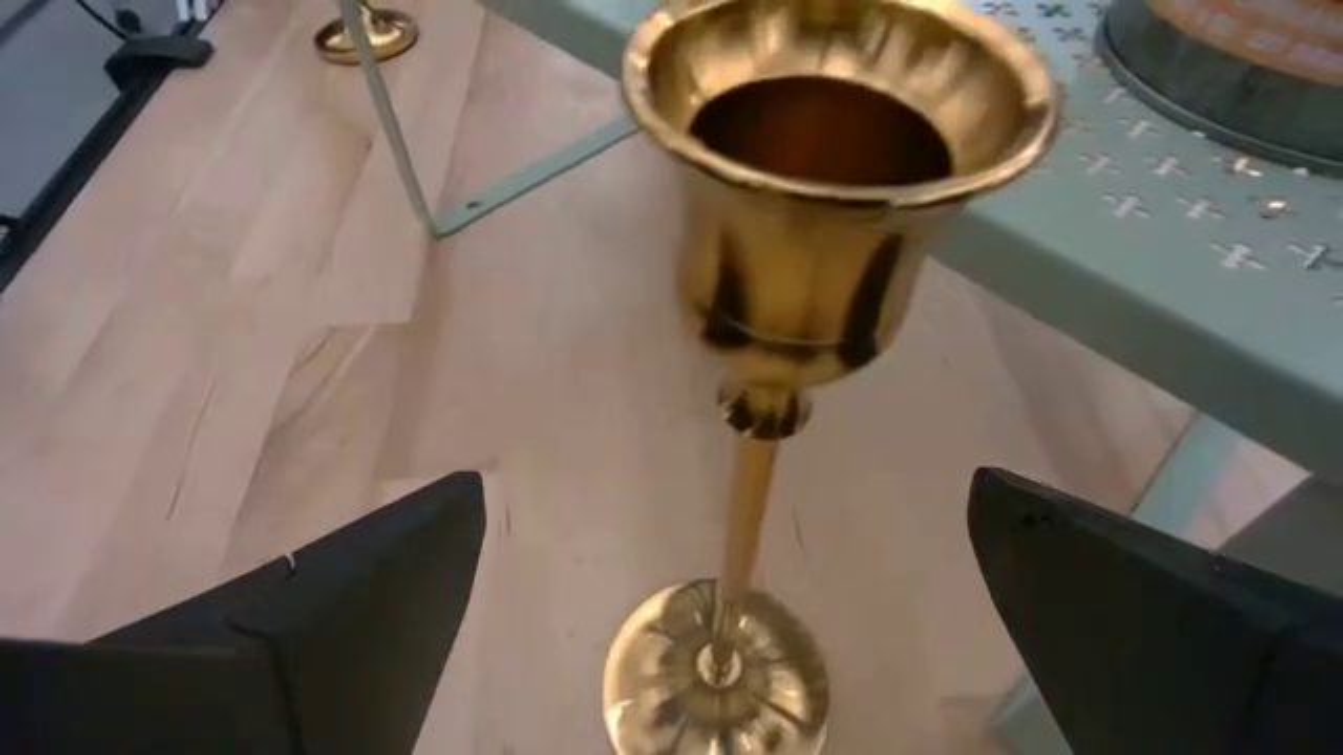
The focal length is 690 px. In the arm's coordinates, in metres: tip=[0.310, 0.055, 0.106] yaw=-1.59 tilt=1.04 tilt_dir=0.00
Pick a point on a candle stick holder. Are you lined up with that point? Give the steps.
Candle stick holder: at (846, 114)
Spot straight below the gripper: (737, 500)
Gap right in the image ≈ 0.008 m
Gap up in the image ≈ 0.005 m
Image right, in the arm's axes = (cos(yaw), sin(yaw)) = (cos(-1.59), sin(-1.59)) = (-0.019, -1.000)
Image up, in the arm's axes = (-sin(yaw), cos(yaw)) = (1.000, -0.019)
Move = gap right × image right + gap up × image up = 0.008 × (-0.019, -1.000) + 0.005 × (1.000, -0.019) = (0.005, -0.008) m
Target = tip + move = (0.310, 0.055) + (0.005, -0.008) = (0.315, 0.047) m
Length of the move = √(0.005² + (-0.008)²) = 0.009 m
Lined up (within 0.02 m)? 0.009 < 0.02, so yes
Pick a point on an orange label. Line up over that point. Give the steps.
Orange label: at (1297, 49)
Spot straight below the gripper: (737, 500)
Gap right in the image ≈ 0.084 m
Gap up in the image ≈ 0.048 m
Image right, in the arm's axes = (cos(yaw), sin(yaw)) = (cos(-1.59), sin(-1.59)) = (-0.019, -1.000)
Image up, in the arm's axes = (-sin(yaw), cos(yaw)) = (1.000, -0.019)
Move = gap right × image right + gap up × image up = 0.084 × (-0.019, -1.000) + 0.048 × (1.000, -0.019) = (0.046, -0.085) m
Target = tip + move = (0.310, 0.055) + (0.046, -0.085) = (0.356, -0.030) m
Length of the move = √(0.046² + (-0.085)²) = 0.097 m
Lined up before moving (within 0.02 m)? 0.097 ≥ 0.02, so no
